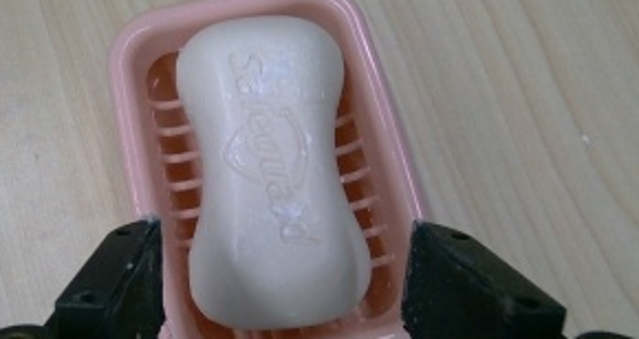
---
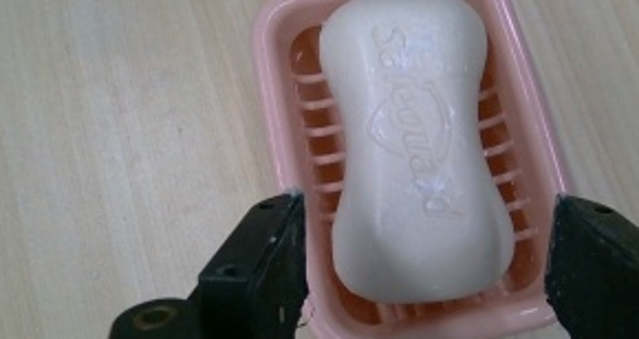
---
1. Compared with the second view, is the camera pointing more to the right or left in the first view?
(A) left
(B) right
B
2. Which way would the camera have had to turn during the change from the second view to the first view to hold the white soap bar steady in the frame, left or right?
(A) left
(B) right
A
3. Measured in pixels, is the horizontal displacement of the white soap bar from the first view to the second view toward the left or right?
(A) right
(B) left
A
